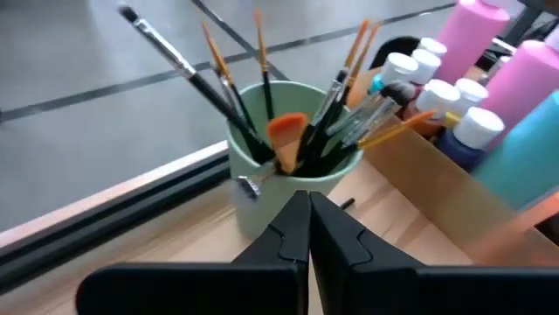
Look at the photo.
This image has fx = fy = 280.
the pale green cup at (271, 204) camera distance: 16.2 cm
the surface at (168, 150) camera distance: 127.5 cm
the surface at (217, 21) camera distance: 211.6 cm
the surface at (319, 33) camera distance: 226.2 cm
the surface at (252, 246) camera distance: 6.6 cm
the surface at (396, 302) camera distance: 4.0 cm
